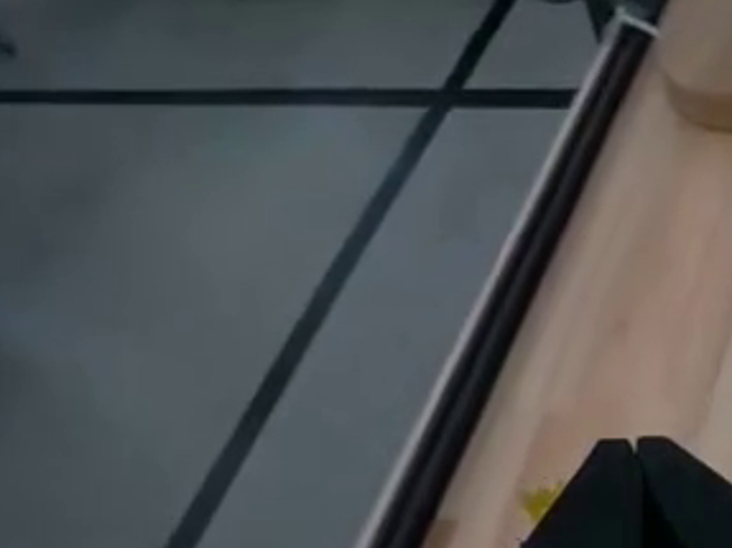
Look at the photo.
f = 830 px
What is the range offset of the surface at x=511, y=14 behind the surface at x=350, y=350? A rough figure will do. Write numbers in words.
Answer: Forty-nine centimetres
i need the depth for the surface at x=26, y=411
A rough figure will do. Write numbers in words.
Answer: Two hundred seventeen centimetres
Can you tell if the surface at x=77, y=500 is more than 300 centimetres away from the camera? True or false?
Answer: False
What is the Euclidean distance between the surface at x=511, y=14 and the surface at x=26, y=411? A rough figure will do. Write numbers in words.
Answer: One hundred fifty-eight centimetres
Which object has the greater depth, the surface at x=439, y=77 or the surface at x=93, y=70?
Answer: The surface at x=93, y=70
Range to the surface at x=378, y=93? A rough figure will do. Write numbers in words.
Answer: Two hundred thirty-one centimetres
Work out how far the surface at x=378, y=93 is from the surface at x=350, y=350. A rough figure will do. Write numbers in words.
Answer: Eighty-five centimetres
